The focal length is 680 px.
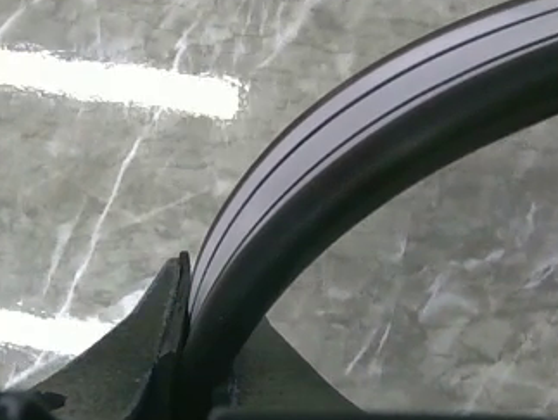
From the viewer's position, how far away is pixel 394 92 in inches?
3.41

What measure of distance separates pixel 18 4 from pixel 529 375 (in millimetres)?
279

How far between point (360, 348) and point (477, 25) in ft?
0.76

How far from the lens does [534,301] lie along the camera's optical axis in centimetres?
30.5

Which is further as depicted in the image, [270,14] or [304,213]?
[270,14]

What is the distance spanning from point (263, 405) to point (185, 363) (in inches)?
0.71

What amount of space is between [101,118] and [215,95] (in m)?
0.05

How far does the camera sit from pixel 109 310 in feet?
0.98

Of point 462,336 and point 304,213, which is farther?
point 462,336

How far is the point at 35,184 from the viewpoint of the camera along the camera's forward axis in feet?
0.96

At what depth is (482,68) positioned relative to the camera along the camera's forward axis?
8.1cm

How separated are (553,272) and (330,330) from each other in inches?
3.98

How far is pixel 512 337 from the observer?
306 mm

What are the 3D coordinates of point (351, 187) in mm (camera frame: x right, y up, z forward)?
(9, 3, 82)

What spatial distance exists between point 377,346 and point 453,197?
73mm

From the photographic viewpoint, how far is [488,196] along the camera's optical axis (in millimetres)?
300

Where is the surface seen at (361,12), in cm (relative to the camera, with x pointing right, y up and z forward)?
(3.5, 8.5, 29.2)

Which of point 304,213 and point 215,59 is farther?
point 215,59

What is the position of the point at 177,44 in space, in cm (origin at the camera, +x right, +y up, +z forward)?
(-4.4, 7.2, 29.0)

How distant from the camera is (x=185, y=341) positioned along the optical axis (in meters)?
0.10

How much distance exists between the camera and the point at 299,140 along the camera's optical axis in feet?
0.31
